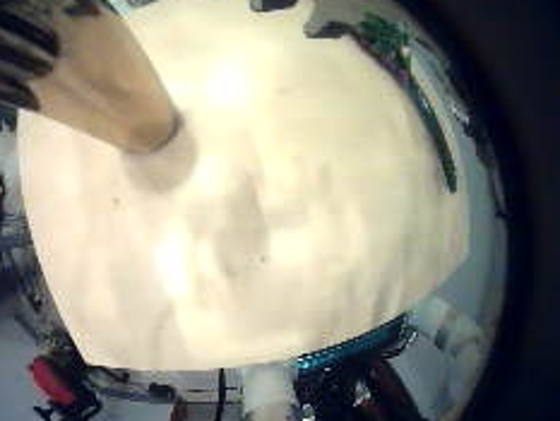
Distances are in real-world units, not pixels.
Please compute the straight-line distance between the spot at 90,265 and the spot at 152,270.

12.4 centimeters

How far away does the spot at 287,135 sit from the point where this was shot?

27.8 centimeters

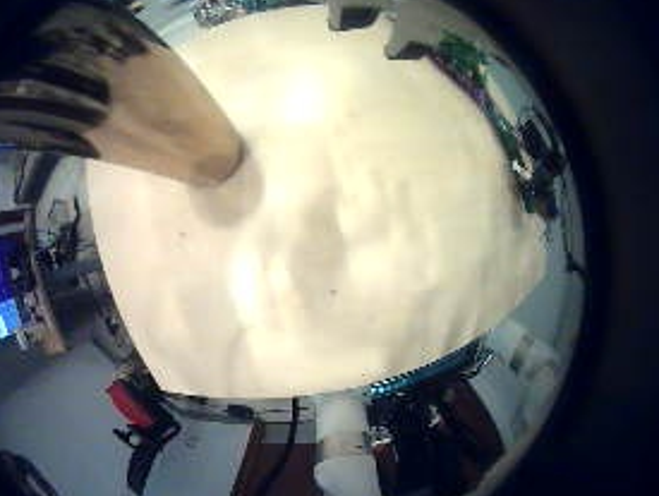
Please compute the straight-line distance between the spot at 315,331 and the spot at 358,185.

22.2 centimeters

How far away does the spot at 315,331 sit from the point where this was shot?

26.6 centimeters

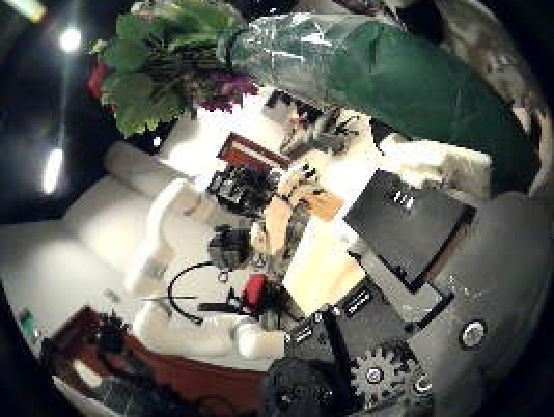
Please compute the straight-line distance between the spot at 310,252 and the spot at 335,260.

18.4 centimeters

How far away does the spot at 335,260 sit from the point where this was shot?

58.2 centimeters

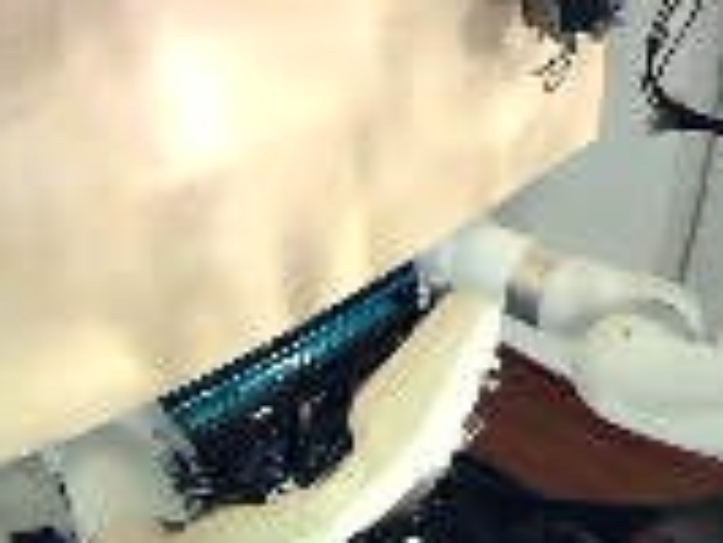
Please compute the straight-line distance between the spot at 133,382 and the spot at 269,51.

28.2 centimeters

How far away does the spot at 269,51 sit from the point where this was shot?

27.0 centimeters

